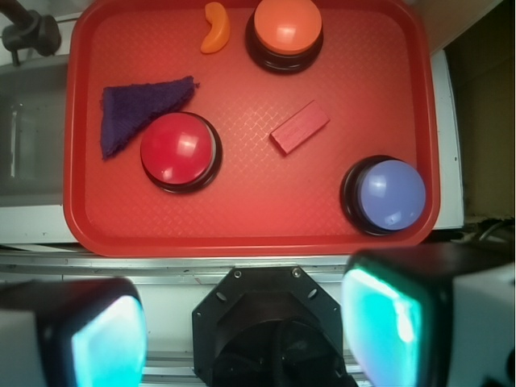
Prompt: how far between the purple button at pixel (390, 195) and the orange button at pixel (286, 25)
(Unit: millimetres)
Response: 199

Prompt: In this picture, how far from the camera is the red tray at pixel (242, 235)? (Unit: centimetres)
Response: 28.5

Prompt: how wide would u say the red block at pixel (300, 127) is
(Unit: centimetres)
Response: 2.9

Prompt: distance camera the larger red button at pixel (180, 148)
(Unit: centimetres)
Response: 25.1

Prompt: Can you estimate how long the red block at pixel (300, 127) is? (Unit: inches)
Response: 2.5

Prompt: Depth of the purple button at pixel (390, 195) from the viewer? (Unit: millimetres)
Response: 257

